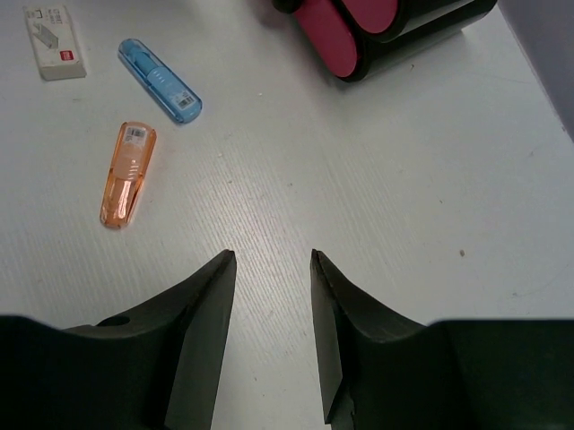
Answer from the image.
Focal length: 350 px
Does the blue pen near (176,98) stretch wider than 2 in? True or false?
False.
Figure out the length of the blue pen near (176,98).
Approximately 3.5 in.
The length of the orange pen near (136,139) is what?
Approximately 3.4 in.
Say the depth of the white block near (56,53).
Approximately 10.6 in.
